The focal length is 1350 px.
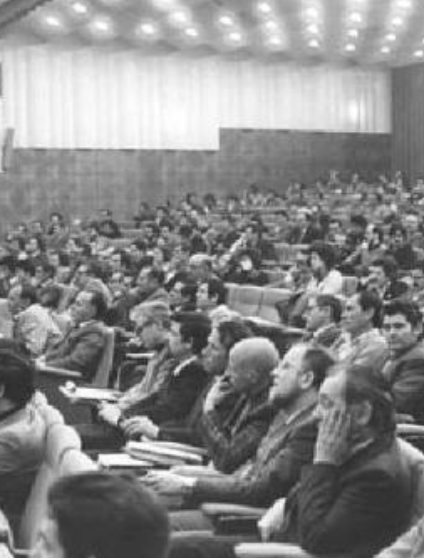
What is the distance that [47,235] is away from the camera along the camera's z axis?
20.6m

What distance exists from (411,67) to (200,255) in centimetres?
1482

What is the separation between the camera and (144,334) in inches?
272

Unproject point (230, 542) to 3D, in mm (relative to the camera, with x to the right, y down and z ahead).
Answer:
(54, 772, 3944)

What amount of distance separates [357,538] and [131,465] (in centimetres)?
144

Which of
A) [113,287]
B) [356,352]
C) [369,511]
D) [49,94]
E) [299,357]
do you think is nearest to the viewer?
[369,511]

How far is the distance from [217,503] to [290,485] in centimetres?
33

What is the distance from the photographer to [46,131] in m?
23.7

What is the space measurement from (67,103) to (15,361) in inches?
775

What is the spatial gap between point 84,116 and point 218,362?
62.0 ft

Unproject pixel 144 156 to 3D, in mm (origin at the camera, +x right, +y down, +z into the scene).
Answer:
(-1225, -2238, 24871)

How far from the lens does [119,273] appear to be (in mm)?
12776

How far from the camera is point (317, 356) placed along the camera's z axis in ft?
14.2

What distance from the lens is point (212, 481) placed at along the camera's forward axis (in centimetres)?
443

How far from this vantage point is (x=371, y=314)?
7170 mm

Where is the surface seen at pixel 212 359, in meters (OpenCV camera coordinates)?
(0.00, 0.34, 5.72)

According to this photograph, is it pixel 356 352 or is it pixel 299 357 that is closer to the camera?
pixel 299 357

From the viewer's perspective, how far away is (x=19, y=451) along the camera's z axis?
4.37 metres

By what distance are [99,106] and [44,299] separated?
14107 millimetres

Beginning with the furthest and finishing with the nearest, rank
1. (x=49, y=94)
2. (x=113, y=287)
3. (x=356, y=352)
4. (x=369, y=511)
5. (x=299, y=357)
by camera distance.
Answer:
(x=49, y=94), (x=113, y=287), (x=356, y=352), (x=299, y=357), (x=369, y=511)

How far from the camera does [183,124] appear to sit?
25.2 m

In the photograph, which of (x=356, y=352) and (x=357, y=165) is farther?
(x=357, y=165)
